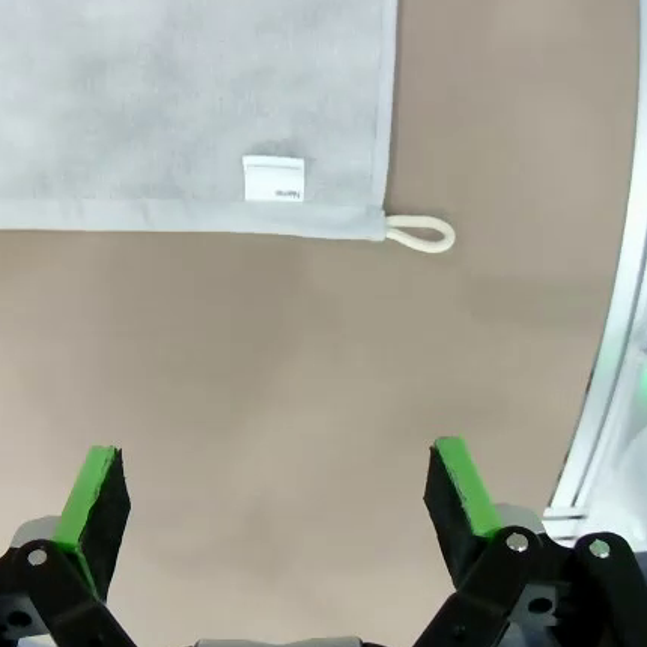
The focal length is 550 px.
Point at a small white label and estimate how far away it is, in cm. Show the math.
Location: (274, 178)
Edge pixels: (244, 179), (304, 179)
Size in pixels = 304 - 244 = 60 px
Actual size ~ 3.1 cm
Distance from the camera = focal length * actual size / size in pixels = 550 * 3.1 / 60 = 28.4 cm
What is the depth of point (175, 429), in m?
0.329
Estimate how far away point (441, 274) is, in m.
0.283
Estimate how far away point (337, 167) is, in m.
0.271
